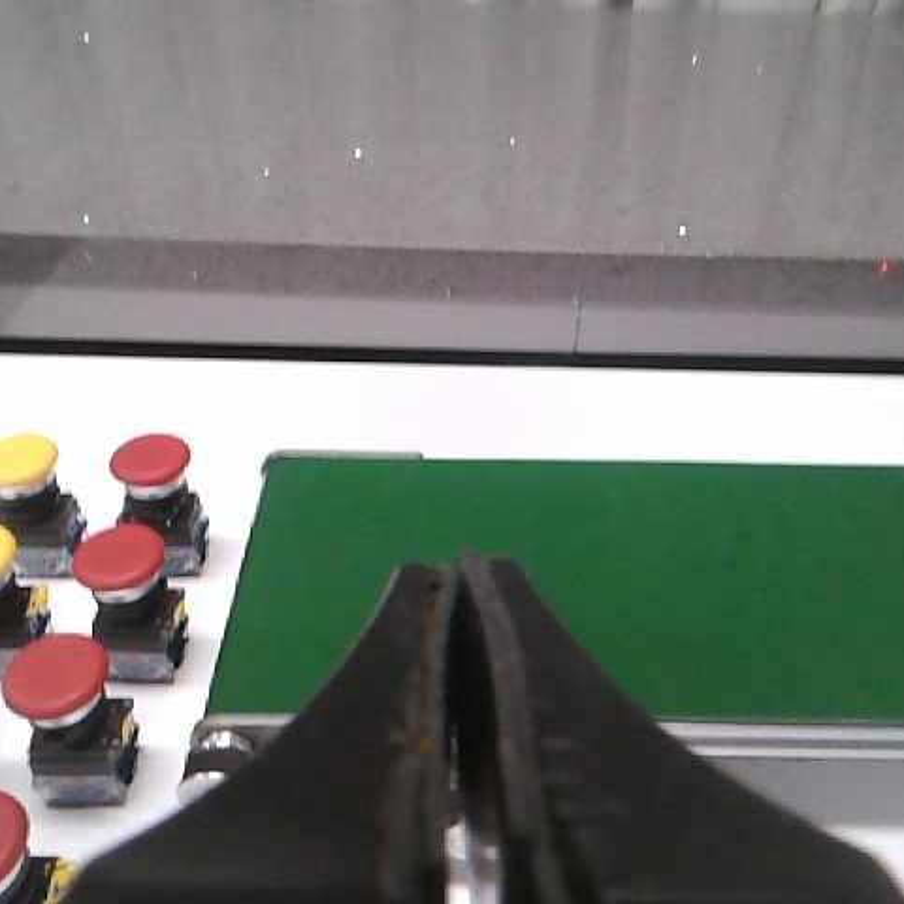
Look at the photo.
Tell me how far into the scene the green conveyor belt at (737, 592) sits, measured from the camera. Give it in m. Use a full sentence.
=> The z-distance from the camera to the green conveyor belt at (737, 592) is 0.395 m.
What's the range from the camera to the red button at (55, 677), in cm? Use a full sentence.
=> The camera is separated from the red button at (55, 677) by 34.8 cm.
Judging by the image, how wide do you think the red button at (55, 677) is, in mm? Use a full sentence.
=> The true width of the red button at (55, 677) is 38 mm.
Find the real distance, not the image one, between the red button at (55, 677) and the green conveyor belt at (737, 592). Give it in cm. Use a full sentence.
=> The straight-line distance between the red button at (55, 677) and the green conveyor belt at (737, 592) is 27.5 cm.
